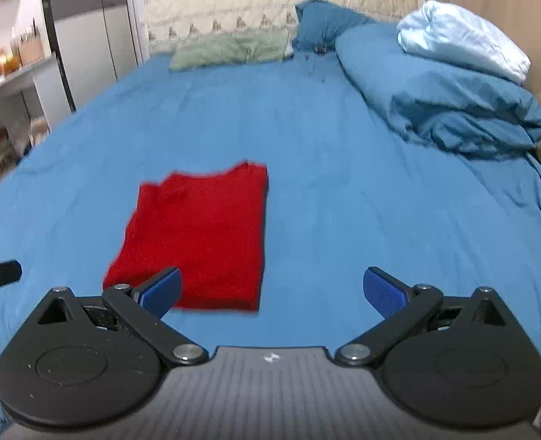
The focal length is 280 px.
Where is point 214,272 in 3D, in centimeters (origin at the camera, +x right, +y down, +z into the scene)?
(-7.9, 7.4, 39.1)

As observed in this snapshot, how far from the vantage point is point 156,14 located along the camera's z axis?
1500mm

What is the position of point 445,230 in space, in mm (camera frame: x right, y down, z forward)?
(318, 21, 450)

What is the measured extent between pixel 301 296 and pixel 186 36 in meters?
1.897

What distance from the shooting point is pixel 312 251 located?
0.455 meters

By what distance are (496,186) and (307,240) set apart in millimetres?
517

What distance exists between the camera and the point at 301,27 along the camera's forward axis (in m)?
1.489

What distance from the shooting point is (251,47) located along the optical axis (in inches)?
62.76

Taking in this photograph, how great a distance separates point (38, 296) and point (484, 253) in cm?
80.9

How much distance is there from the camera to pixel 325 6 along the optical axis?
143.1 centimetres

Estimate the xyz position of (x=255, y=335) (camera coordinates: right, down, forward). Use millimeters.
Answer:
(-19, 147, 346)

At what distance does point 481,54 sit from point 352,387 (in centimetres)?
88.9

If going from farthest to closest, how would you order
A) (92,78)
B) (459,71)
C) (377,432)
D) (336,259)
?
(92,78) > (459,71) > (336,259) > (377,432)

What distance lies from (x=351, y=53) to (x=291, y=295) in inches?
41.81

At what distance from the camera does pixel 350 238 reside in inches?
18.42

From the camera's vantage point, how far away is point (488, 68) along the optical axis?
539 millimetres

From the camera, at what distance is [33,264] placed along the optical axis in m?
0.444

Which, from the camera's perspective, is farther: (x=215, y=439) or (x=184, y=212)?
(x=184, y=212)

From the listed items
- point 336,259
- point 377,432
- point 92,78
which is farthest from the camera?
point 92,78

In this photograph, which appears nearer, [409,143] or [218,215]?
[218,215]

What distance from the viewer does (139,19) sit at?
161.0 centimetres

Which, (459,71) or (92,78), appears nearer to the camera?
(459,71)

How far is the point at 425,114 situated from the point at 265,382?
2.475 feet
